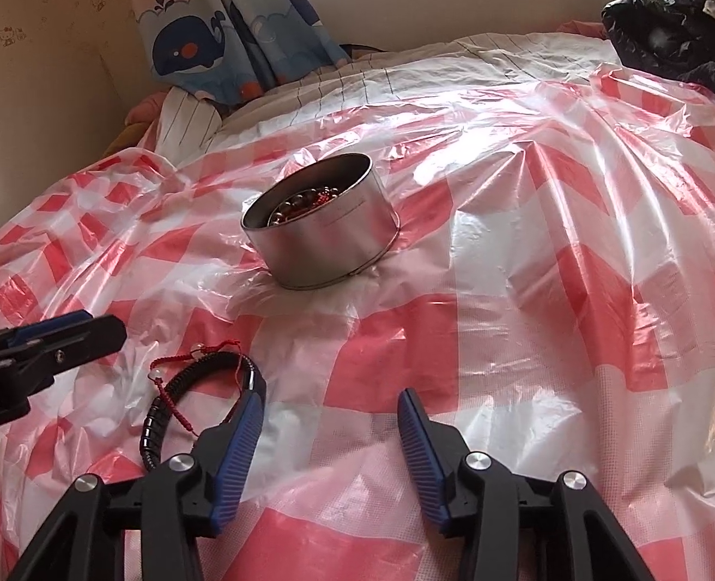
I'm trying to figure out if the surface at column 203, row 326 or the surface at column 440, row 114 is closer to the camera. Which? surface at column 203, row 326
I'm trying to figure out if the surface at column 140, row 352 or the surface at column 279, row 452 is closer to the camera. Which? surface at column 279, row 452
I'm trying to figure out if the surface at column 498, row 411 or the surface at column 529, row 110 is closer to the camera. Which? surface at column 498, row 411
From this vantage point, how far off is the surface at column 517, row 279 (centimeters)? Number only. 14.1
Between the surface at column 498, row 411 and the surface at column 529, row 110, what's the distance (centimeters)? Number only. 36.1
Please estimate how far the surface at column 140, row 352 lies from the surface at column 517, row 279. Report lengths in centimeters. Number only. 22.4
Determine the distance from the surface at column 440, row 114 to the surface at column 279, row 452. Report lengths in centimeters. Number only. 40.1
